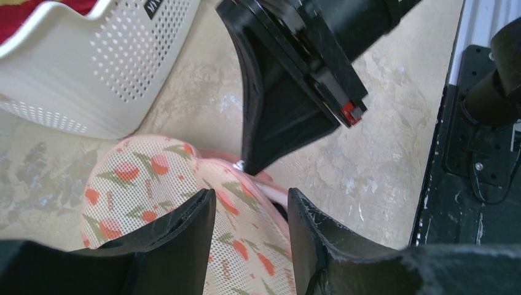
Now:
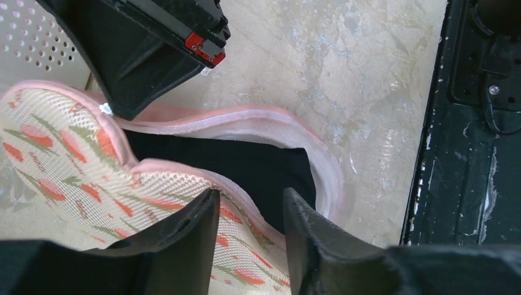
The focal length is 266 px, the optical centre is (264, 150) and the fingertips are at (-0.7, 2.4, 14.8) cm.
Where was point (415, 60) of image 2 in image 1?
[416, 135]
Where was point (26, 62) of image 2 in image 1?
[115, 94]
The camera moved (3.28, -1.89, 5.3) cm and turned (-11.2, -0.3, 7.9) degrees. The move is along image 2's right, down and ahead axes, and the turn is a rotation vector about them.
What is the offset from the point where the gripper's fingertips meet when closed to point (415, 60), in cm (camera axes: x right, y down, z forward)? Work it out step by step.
In image 1: (416, 135)
Lens distortion: small
Corrected for the turn = (416, 135) rotated by (11.2, 0.3, -7.9) degrees = (417, 59)
Disparity in x = 417 - 415 = 2 px, too small to triangulate
Estimated depth ≈ 28.4 cm
Right of the camera ≈ 16.4 cm
Down from the camera ≈ -9.7 cm
From the fingertips = (right, down, depth) - fingertips = (16.4, -9.7, 28.4) - (-0.7, 2.4, 14.8) = (17.1, -12.1, 13.6) cm
Between the fingers? no
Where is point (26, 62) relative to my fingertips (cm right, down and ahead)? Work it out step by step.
In image 1: (115, 94)
Lens distortion: small
Corrected for the turn = (115, 94) rotated by (11.2, 0.3, -7.9) degrees = (98, 60)
Disparity in x = 98 - 26 = 72 px
Pixels from centre = 98 - 264 = -166 px
Depth = (focal length · move right - pixels from centre · move ahead) / disparity = (266 · 3.28 - (-166) · 5.3) / 72 = (872.48 - (-879.8)) / 72 = 1752.28 / 72 = 24.3 cm
Right of the camera ≈ -22.0 cm
Down from the camera ≈ -8.1 cm
From the fingertips = (right, down, depth) - fingertips = (-22.0, -8.1, 24.3) - (-0.7, 2.4, 14.8) = (-21.3, -10.5, 9.5) cm
Between the fingers? no
